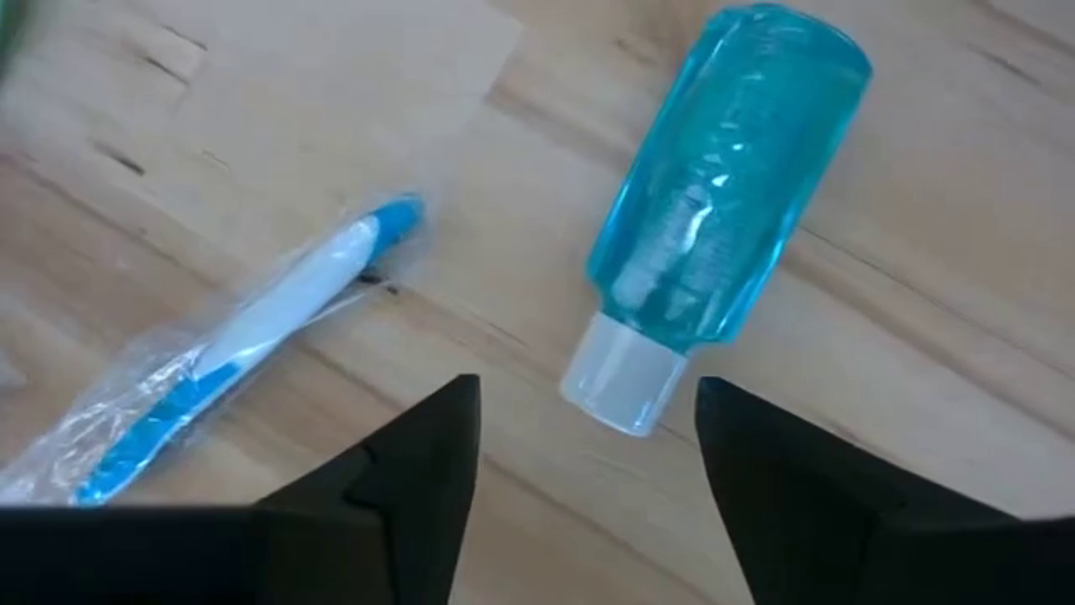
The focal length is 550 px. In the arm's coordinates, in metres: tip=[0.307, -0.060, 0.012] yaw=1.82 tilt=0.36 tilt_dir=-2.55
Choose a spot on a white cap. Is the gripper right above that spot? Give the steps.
White cap: pixel (625, 373)
Spot straight below the gripper: (590, 392)
Gap right in the picture: about 0.007 m
Gap up in the picture: about 0.004 m
Picture right, in the arm's axes = (cos(yaw), sin(yaw)) = (cos(1.82), sin(1.82)) = (-0.247, 0.969)
Picture up, in the arm's axes = (-sin(yaw), cos(yaw)) = (-0.969, -0.247)
Move = gap right * picture right + gap up * picture up = 0.007 * (-0.247, 0.969) + 0.004 * (-0.969, -0.247) = (-0.006, 0.006) m
Goal = tip + move = (0.307, -0.060) + (-0.006, 0.006) = (0.301, -0.054) m
Distance to move = sqrt((-0.006)^2 + 0.006^2) = 0.008 m
Lined up (within 0.02 m)? 0.008 < 0.02, so yes
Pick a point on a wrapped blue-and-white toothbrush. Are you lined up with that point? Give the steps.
Wrapped blue-and-white toothbrush: pixel (254, 343)
Spot straight below the gripper: (590, 392)
Gap right in the picture: about -0.084 m
Gap up in the picture: about 0.008 m
Picture right, in the arm's axes = (cos(yaw), sin(yaw)) = (cos(1.82), sin(1.82)) = (-0.247, 0.969)
Picture up, in the arm's axes = (-sin(yaw), cos(yaw)) = (-0.969, -0.247)
Move = gap right * picture right + gap up * picture up = -0.084 * (-0.247, 0.969) + 0.008 * (-0.969, -0.247) = (0.013, -0.083) m
Goal = tip + move = (0.307, -0.060) + (0.013, -0.083) = (0.320, -0.143) m
Distance to move = sqrt(0.013^2 + (-0.083)^2) = 0.084 m
Lined up (within 0.02 m)? 0.084 >= 0.02, so no
